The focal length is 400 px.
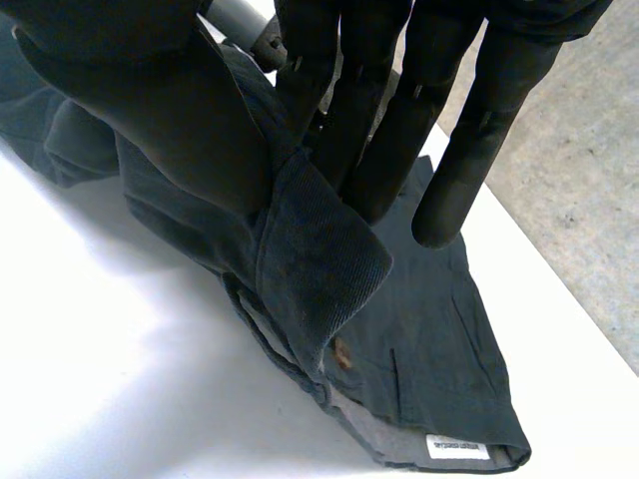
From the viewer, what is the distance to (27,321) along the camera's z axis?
8.22 inches

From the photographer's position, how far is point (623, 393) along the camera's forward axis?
1.866 ft

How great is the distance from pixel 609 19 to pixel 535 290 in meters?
0.44

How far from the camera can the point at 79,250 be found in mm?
243

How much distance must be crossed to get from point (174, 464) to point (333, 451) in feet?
0.34

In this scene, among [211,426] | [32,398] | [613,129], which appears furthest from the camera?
[613,129]

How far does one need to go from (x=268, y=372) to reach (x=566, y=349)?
47.8 cm

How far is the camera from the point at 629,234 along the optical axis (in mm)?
628

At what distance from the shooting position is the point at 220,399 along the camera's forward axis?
9.25 inches

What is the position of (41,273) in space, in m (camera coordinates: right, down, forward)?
(-0.158, 0.022, 0.225)

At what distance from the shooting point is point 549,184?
698 millimetres

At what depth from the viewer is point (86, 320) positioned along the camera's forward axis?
22.3cm

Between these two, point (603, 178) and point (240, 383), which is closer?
point (240, 383)

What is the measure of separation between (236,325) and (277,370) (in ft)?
0.14

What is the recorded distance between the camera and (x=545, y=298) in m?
0.61

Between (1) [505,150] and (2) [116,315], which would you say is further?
(1) [505,150]

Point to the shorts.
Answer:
[319,270]

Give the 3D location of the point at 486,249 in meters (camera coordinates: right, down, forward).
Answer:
(0.254, 0.020, 0.585)
